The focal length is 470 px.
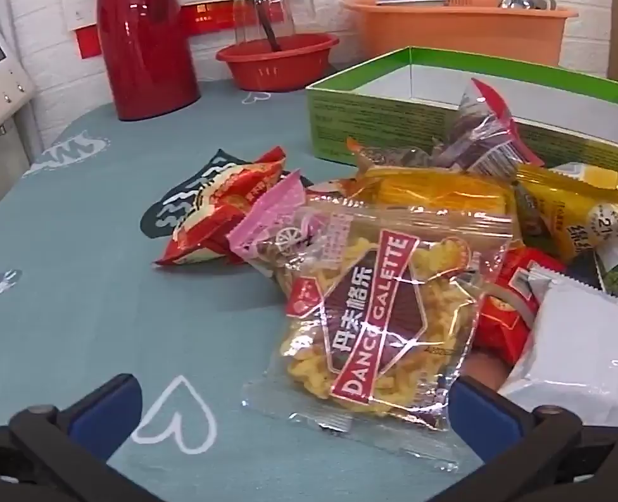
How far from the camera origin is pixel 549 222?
0.247 metres

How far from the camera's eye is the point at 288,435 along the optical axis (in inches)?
7.90

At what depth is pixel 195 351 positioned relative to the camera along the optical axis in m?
0.251

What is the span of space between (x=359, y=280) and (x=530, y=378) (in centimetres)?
8.8

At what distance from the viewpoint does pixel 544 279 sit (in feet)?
0.731

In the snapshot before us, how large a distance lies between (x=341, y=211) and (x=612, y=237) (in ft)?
0.507

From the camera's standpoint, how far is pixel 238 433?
8.00 inches

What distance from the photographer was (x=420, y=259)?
8.22 inches

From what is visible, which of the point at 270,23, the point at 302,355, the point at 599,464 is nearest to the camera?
the point at 599,464

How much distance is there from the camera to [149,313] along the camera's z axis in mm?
281

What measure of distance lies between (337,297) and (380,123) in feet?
0.672

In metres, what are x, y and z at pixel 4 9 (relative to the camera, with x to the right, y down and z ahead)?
(-0.522, -0.428, 0.611)

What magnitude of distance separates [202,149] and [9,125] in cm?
40.9

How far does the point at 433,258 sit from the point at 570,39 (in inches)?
34.27

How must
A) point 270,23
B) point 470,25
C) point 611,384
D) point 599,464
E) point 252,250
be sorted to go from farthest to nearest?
point 270,23, point 470,25, point 252,250, point 611,384, point 599,464

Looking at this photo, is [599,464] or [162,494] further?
[162,494]

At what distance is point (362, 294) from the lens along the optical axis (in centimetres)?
21.2

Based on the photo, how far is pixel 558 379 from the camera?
168 mm

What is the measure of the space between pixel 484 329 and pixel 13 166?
30.41 inches

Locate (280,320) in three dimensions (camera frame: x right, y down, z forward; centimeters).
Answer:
(-1.6, 3.9, 26.4)

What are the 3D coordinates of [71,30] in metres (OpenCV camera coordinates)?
(-0.403, -0.384, 0.669)

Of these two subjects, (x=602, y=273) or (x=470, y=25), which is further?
(x=470, y=25)
